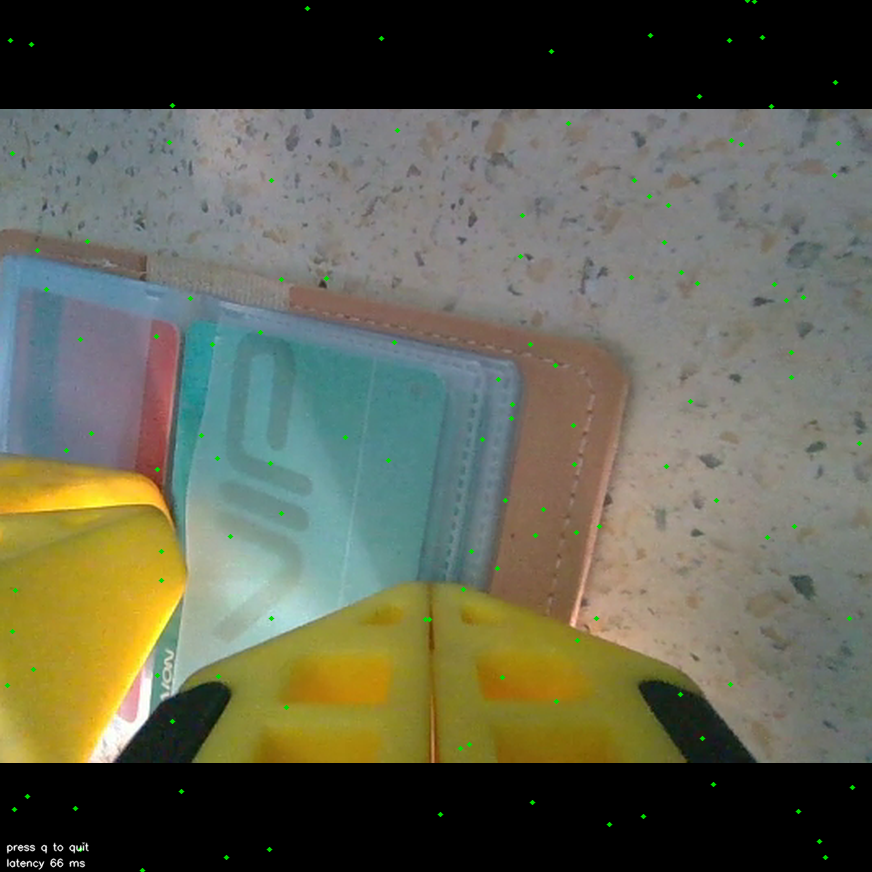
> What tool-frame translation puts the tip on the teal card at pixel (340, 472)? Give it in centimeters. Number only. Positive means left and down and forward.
1.5, -1.2, 1.9
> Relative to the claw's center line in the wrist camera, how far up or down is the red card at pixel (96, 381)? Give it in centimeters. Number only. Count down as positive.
-1.0
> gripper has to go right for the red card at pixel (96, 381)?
no
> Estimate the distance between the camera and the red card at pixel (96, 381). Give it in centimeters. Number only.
14.0
